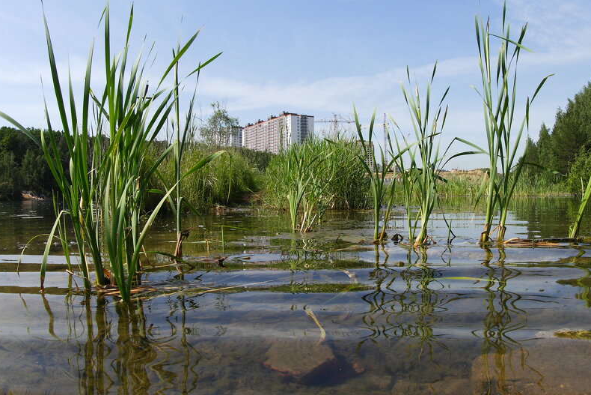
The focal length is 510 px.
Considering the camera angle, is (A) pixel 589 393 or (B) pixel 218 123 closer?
(A) pixel 589 393

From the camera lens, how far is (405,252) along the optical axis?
3593 mm

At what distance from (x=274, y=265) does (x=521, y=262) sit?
4.90 ft

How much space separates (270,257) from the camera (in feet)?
11.5

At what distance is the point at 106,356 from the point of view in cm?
155

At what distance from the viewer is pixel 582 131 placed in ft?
152

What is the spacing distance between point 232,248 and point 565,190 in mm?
25365

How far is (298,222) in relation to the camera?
6.99m

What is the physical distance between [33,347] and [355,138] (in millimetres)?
8934

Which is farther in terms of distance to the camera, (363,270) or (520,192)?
(520,192)

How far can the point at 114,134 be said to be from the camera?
2.17m

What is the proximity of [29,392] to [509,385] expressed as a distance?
122cm

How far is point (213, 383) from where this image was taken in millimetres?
1335

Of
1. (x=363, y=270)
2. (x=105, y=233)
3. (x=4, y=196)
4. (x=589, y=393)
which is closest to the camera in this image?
(x=589, y=393)

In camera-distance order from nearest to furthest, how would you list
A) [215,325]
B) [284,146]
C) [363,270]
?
[215,325] → [363,270] → [284,146]

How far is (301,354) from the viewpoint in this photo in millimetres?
1506

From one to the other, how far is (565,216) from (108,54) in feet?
25.7

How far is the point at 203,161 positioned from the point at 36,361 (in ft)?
3.77

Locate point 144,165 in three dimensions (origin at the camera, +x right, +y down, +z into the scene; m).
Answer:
(-2.70, -0.57, 9.26)

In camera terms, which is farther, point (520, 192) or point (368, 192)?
point (520, 192)

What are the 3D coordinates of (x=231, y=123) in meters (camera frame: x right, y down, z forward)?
(-2.87, -3.35, 23.19)

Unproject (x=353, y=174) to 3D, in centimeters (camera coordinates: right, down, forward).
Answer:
(117, -46, 1015)

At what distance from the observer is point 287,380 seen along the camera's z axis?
136cm
